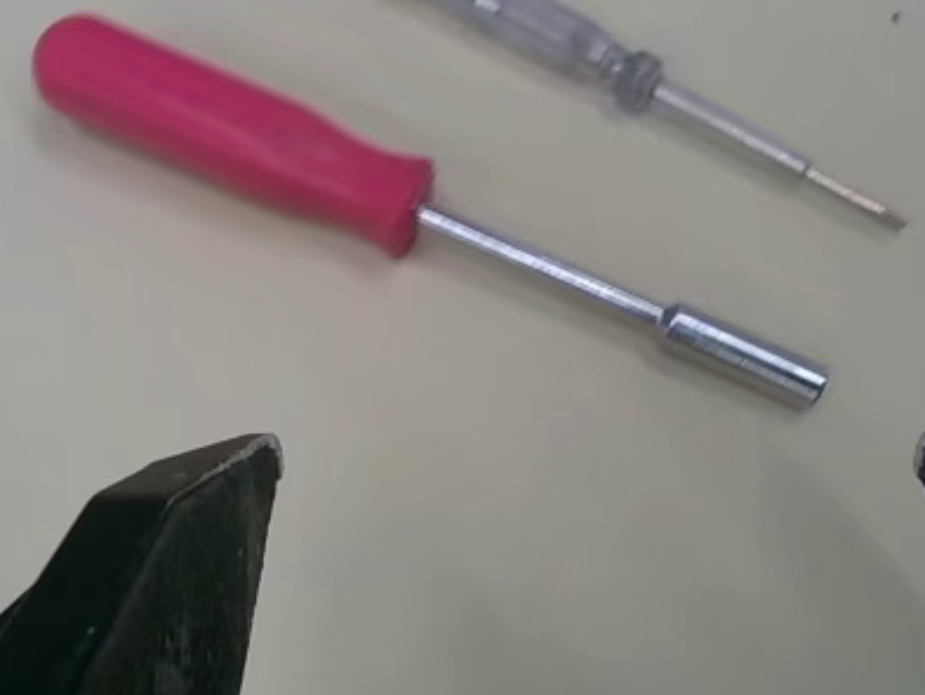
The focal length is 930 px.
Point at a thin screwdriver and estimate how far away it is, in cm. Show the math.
Pixel: (187, 111)
Opposite edges: (35, 47), (823, 385)
Apparent size = √((823 − 35)² + (385 − 47)²) = 857 px
Actual size ≈ 17.4 cm
Distance = focal length × actual size / apparent size = 930 × 17.4 / 857 = 18.9 cm
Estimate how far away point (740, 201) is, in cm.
20.6
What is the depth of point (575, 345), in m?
0.192
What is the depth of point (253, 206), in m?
0.201
